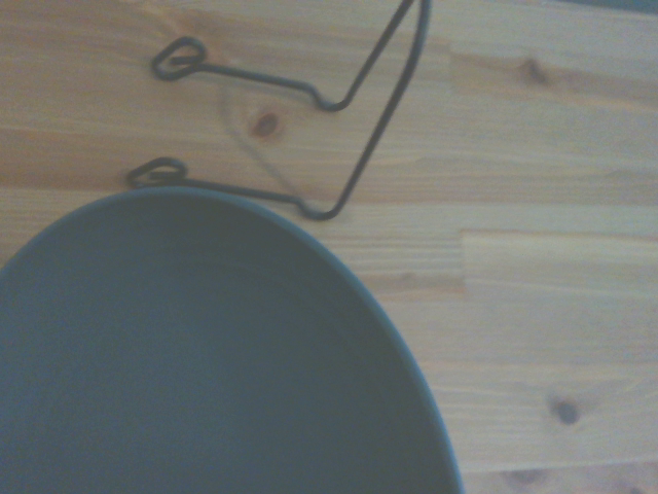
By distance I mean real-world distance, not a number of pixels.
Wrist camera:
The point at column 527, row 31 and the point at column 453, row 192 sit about 16.6 centimeters from each other.
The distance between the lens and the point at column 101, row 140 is 34.8 centimeters.
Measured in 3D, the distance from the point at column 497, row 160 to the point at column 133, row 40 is 24.8 centimeters.
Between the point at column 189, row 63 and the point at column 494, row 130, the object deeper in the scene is the point at column 494, row 130.
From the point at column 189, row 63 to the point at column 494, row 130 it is 21.1 centimeters.
